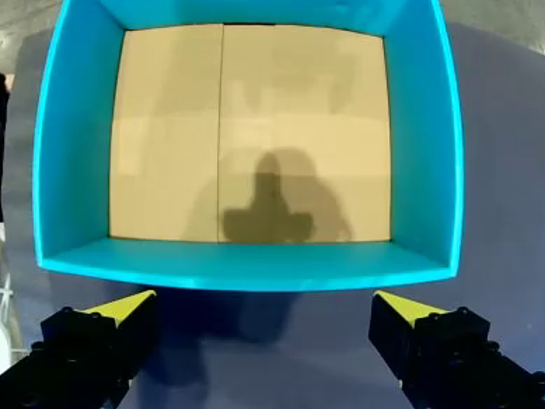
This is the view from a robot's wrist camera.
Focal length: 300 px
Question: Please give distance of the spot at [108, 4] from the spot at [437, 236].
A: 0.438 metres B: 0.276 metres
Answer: A

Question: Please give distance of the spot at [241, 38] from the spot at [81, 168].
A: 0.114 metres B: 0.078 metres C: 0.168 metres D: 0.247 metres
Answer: D

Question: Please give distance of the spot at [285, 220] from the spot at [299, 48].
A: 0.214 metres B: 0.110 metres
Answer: A

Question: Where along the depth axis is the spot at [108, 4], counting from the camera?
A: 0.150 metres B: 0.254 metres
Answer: B

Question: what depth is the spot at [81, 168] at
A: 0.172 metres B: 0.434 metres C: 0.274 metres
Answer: C

